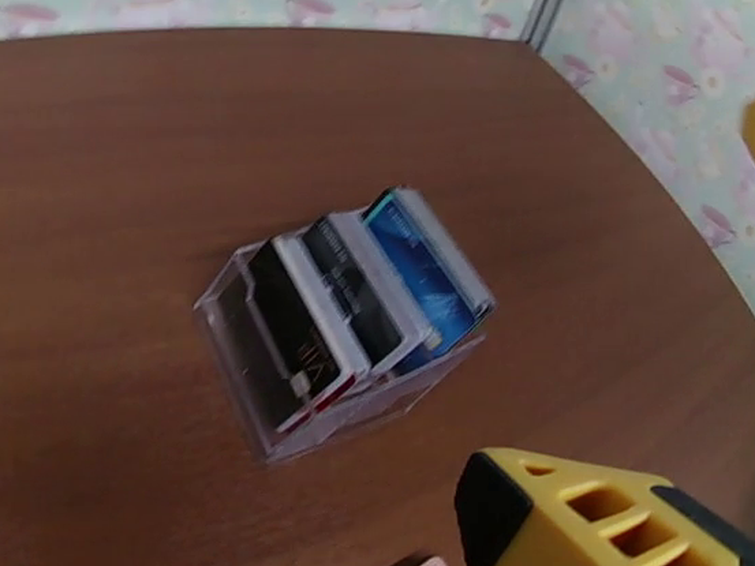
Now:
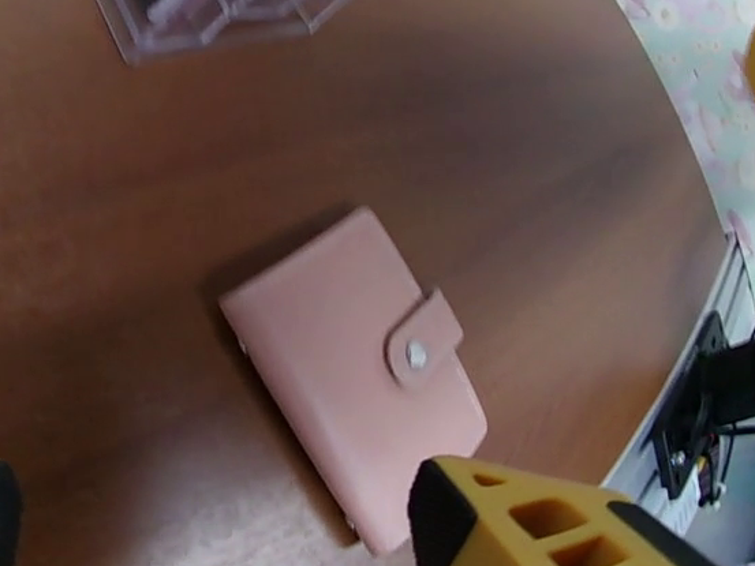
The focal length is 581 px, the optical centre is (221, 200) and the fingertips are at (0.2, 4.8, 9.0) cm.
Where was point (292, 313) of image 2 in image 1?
out of view
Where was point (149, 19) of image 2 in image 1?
[277, 436]
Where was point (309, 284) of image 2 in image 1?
out of view
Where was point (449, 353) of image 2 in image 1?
out of view
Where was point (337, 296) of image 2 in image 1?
out of view
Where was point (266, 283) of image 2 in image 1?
out of view
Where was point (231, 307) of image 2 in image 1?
out of view
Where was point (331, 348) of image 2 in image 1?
out of view
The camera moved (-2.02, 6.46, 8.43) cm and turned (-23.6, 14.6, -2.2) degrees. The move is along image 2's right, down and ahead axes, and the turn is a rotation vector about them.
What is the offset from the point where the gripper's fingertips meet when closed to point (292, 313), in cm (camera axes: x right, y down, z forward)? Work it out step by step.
Match in image 1: out of view, so can't triangulate
Depth by eye ≈ 18.2 cm
Right of the camera = (x - centre x) * depth / focal length = (292 - 221) * 18.2 / 581 = 2.2 cm
Down from the camera = (y - centre y) * depth / focal length = (313 - 200) * 18.2 / 581 = 3.5 cm
From the fingertips = (right, down, depth) - fingertips = (2.2, 3.5, 18.2) - (0.2, 4.8, 9.0) = (2.0, -1.3, 9.2) cm
Would closing now pinch that exact spot? no
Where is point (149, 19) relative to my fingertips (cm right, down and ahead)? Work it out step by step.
Match in image 1: (277, 436)
Lens distortion: too large to triangulate
Depth by eye ≈ 20.6 cm
Right of the camera ≈ -2.7 cm
Down from the camera ≈ -6.7 cm
From the fingertips = (right, down, depth) - fingertips = (-2.7, -6.7, 20.6) - (0.2, 4.8, 9.0) = (-2.9, -11.5, 11.6) cm
Would closing now pinch that exact spot? no
